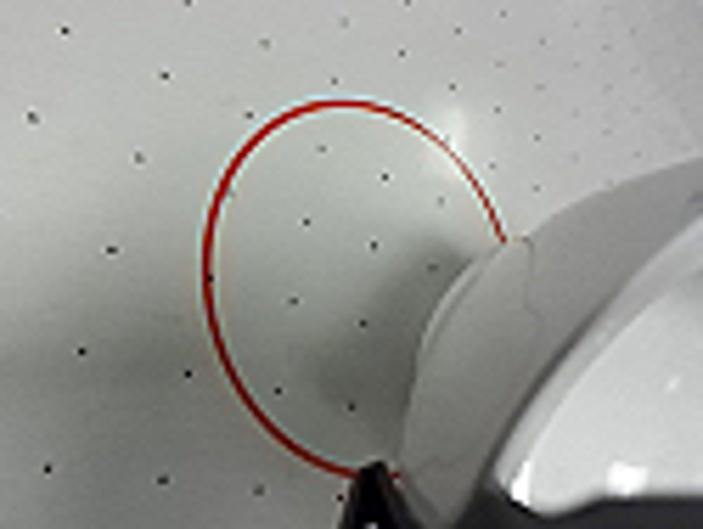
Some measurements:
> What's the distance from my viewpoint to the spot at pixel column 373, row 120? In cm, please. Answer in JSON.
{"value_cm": 18.2}
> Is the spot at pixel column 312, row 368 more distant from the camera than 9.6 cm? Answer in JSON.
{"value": true}
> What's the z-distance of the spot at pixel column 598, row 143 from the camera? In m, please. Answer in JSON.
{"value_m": 0.271}
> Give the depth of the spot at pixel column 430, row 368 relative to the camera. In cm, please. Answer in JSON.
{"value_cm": 13.2}
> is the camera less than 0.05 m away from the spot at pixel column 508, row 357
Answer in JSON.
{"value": false}
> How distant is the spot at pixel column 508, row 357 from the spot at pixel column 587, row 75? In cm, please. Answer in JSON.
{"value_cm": 23.4}
